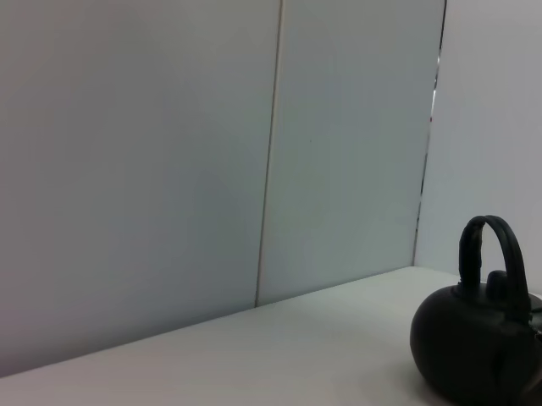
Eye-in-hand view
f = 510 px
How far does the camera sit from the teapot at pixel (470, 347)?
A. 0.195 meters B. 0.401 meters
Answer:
B
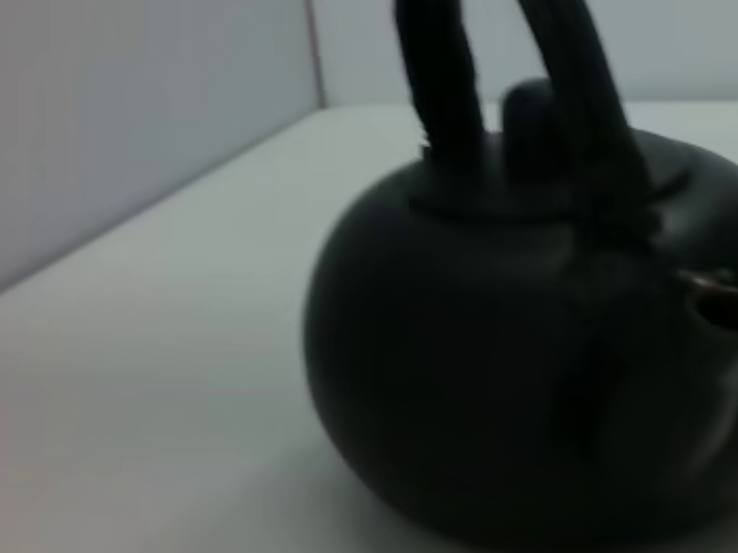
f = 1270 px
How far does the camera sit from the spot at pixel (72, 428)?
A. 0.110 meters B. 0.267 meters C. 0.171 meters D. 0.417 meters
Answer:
D
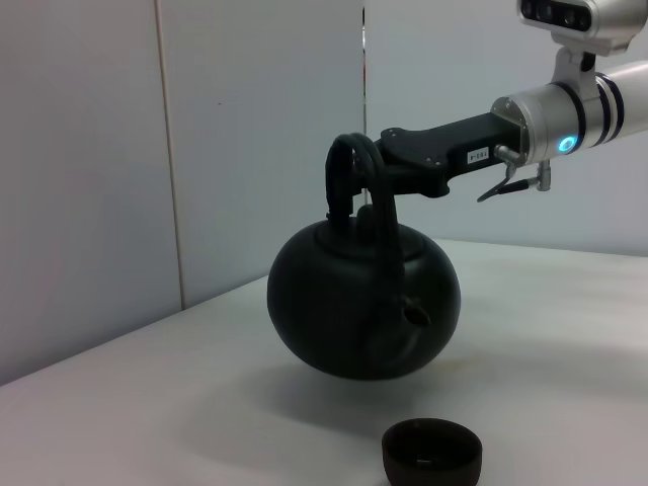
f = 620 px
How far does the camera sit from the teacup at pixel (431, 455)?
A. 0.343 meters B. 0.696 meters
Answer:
A
